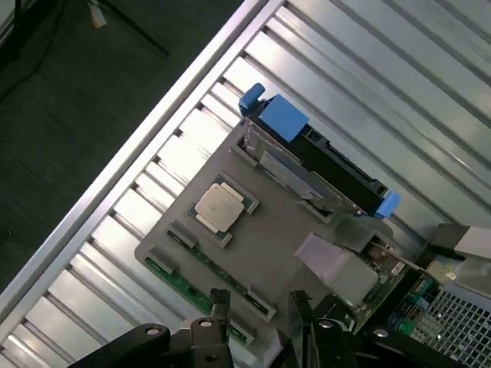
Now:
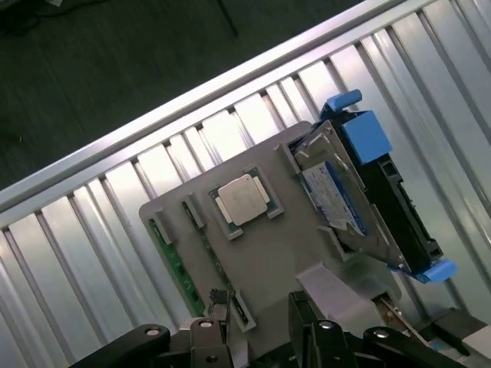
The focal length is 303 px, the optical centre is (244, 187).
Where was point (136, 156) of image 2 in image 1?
[112, 208]
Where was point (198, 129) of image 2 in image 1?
[157, 162]
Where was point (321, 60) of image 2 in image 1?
[238, 56]
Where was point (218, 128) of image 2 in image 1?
[174, 153]
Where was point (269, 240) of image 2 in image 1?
[258, 232]
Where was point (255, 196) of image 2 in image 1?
[229, 199]
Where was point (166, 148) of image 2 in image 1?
[136, 190]
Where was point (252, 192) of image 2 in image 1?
[225, 197]
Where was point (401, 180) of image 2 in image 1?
[328, 141]
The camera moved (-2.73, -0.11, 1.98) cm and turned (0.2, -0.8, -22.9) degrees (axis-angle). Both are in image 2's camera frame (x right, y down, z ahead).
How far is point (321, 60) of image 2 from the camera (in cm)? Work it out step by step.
Same point in image 1: (238, 56)
Lens distortion: small
Without the rotation = (238, 56) rotated by (-0.2, 0.8, 22.9) degrees = (293, 66)
Disparity in x = 293 - 321 = -28 px
Pixels from centre = 293 - 244 = 49 px
Depth = (focal length * move right - pixels from centre * move ahead) / disparity = (303 * (-2.73) - 49 * 1.98) / (-28) = (-827.19 - 97.02) / (-28) = -924.21 / (-28) = 33.0 cm
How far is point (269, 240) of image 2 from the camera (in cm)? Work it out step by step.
Same point in image 1: (258, 232)
Lens distortion: small
Without the rotation = (258, 232) rotated by (-0.2, 0.8, 22.9) degrees = (243, 236)
Disparity in x = 243 - 269 = -26 px
Pixels from centre = 243 - 244 = -1 px
Depth = (focal length * move right - pixels from centre * move ahead) / disparity = (303 * (-2.73) - (-1) * 1.98) / (-26) = (-827.19 - (-1.98)) / (-26) = -825.21 / (-26) = 31.7 cm
